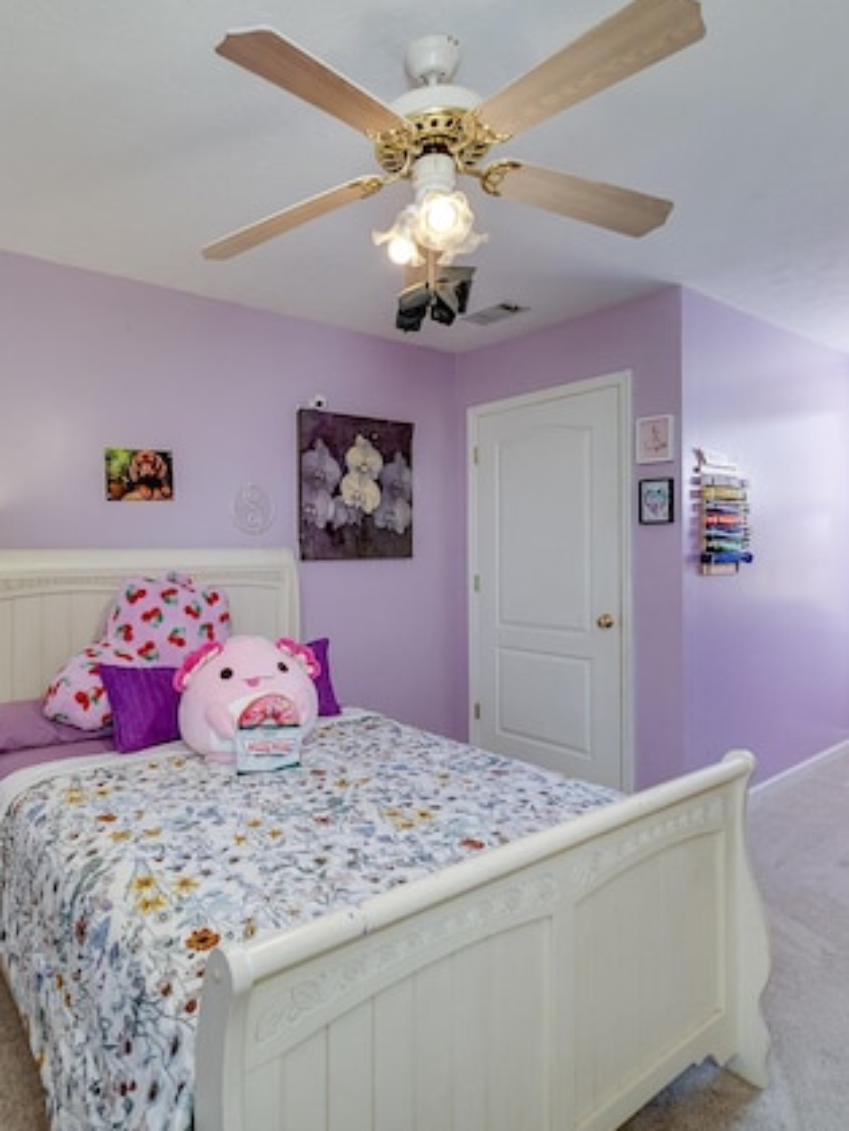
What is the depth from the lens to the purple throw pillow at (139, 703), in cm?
247.1
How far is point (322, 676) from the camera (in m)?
2.848
